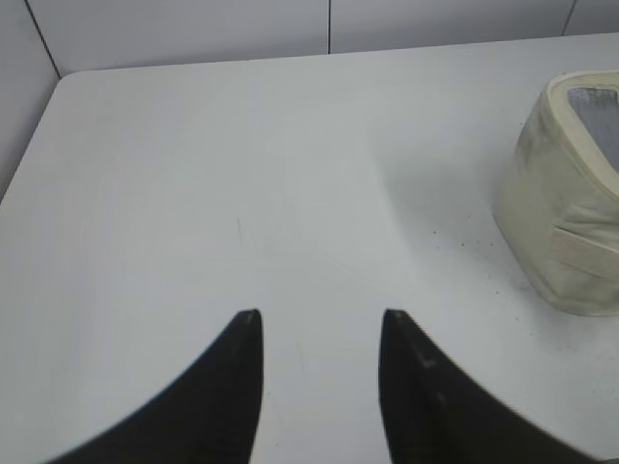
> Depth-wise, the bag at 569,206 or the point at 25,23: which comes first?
the bag at 569,206
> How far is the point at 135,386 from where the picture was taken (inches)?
15 inches
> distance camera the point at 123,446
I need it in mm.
66 millimeters
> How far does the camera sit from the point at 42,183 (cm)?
53 centimeters
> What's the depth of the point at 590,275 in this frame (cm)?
36 centimeters
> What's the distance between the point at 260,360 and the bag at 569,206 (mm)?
297 millimeters
